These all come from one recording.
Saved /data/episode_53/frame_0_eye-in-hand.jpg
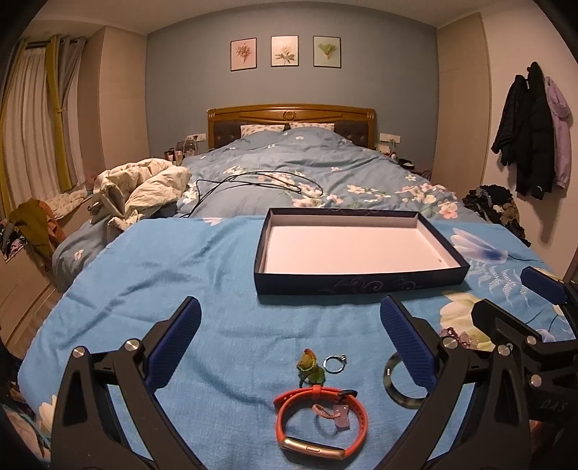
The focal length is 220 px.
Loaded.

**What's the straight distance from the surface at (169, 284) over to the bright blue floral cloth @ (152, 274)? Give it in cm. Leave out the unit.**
3.7

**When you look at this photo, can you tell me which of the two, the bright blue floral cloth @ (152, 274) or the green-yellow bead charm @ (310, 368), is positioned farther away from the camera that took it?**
bright blue floral cloth

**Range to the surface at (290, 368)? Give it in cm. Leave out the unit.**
16.9

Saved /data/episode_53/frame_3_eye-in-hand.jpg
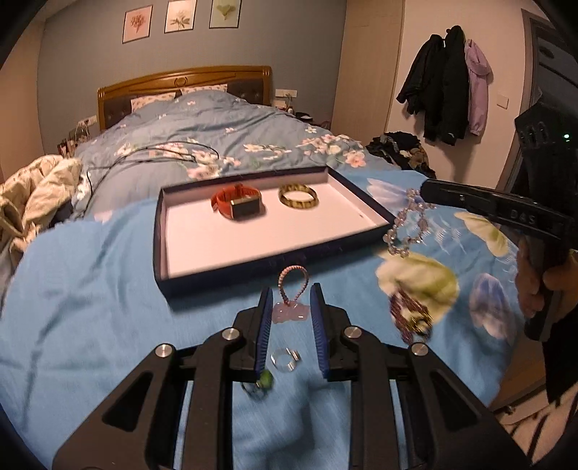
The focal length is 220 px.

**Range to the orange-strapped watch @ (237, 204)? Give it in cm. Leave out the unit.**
28.5

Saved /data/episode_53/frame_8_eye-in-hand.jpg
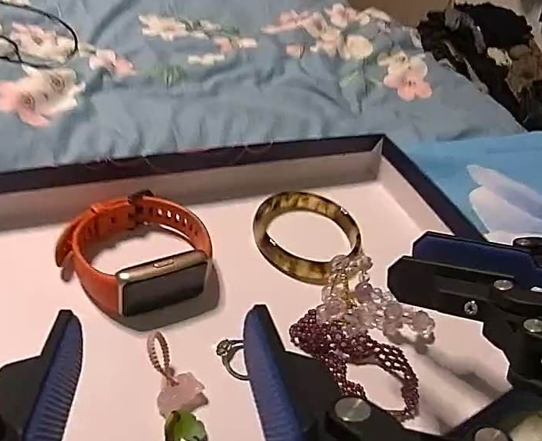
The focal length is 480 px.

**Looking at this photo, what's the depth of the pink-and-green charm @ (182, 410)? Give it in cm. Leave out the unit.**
17.1

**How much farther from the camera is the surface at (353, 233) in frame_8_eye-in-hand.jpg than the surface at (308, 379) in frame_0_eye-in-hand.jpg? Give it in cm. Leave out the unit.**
11.6

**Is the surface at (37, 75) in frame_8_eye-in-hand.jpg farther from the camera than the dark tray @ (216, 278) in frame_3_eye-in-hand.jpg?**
yep

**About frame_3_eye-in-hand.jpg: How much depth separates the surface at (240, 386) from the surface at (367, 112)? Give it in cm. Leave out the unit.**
181.0

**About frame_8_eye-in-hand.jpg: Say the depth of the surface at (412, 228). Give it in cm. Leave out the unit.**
30.4

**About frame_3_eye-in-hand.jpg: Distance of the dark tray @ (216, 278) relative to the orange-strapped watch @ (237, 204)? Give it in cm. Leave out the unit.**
11.9

